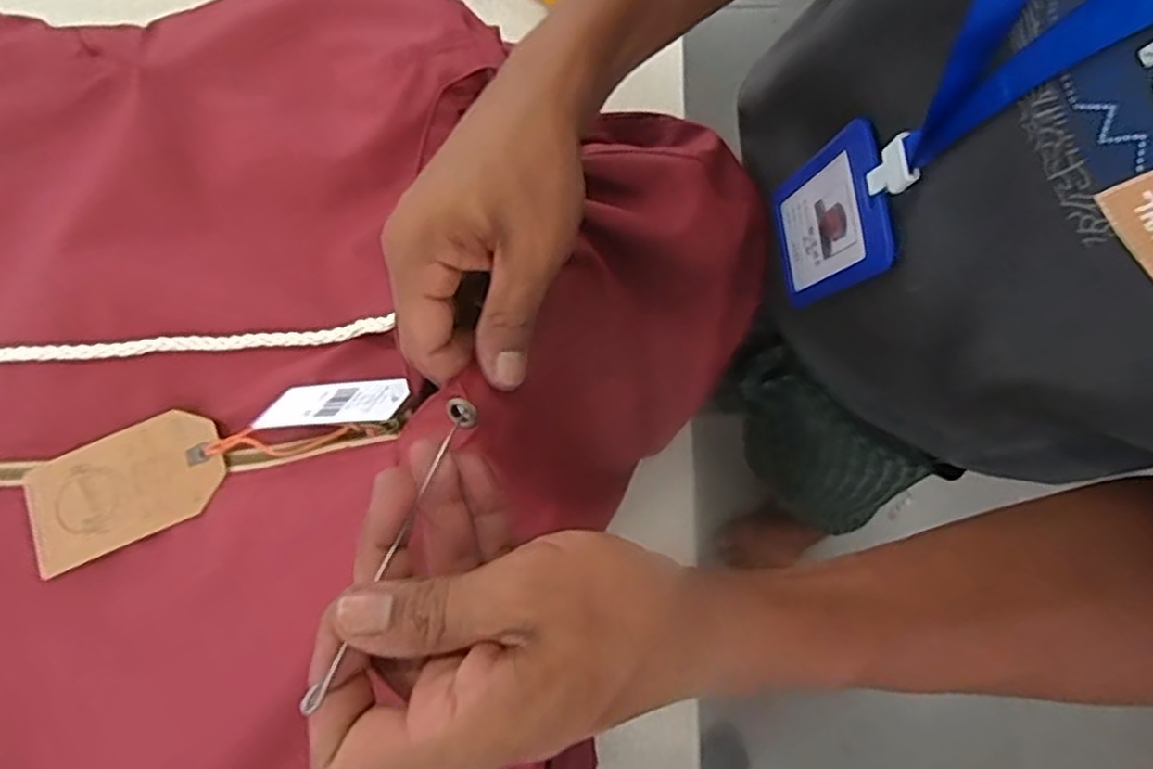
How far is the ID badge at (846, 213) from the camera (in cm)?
33.7
